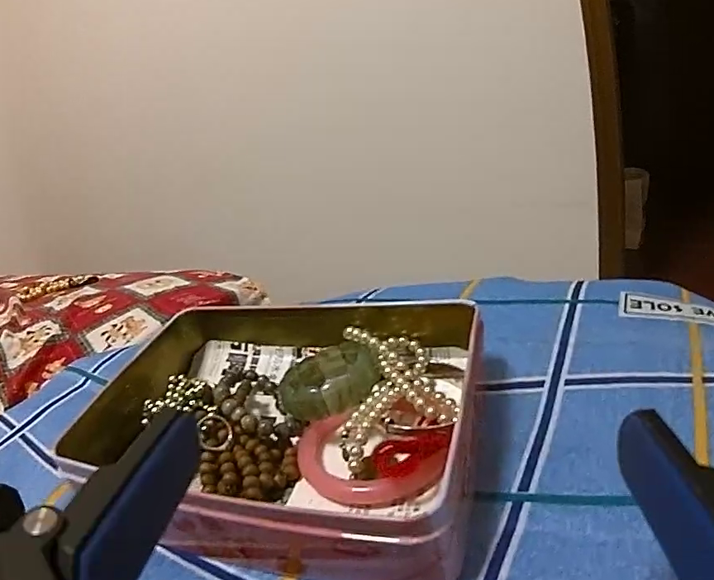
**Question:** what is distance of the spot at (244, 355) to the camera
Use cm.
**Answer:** It's roughly 33.9 centimeters from the lens.

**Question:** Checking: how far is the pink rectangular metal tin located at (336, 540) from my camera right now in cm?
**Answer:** The camera is 16.5 centimeters from the pink rectangular metal tin located at (336, 540).

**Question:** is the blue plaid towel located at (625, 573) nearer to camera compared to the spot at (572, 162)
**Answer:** Yep

